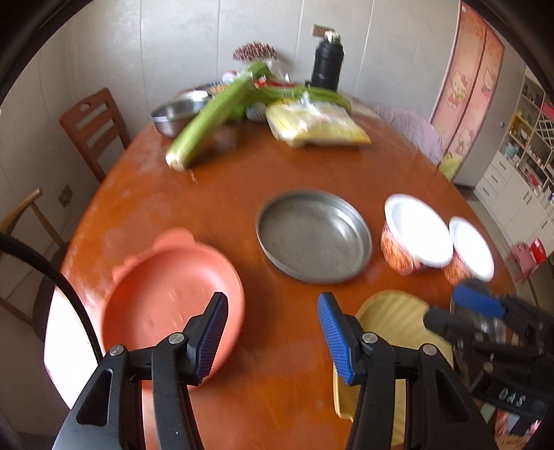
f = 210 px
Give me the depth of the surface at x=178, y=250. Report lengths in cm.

20.3

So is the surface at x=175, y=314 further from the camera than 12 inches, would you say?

no

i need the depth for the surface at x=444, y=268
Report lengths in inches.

9.5

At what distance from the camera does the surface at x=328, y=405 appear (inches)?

5.7

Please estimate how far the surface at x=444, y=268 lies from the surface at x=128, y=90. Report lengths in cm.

138.6

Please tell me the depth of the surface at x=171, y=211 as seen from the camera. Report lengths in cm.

27.0

